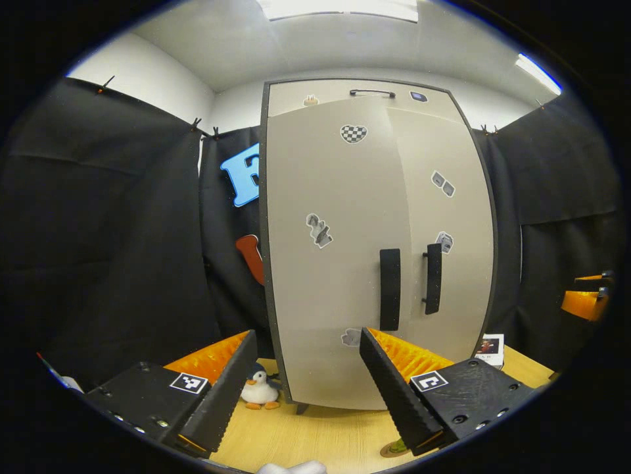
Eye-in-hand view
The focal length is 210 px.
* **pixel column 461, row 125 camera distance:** 0.365 m
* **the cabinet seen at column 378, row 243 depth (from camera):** 0.368 m
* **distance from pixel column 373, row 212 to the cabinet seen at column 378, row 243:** 0.066 m
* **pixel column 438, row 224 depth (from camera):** 0.361 m
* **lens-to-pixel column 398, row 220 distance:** 0.365 m
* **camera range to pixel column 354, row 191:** 0.374 m
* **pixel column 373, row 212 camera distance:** 0.370 m
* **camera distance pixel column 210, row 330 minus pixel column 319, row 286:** 0.528 m
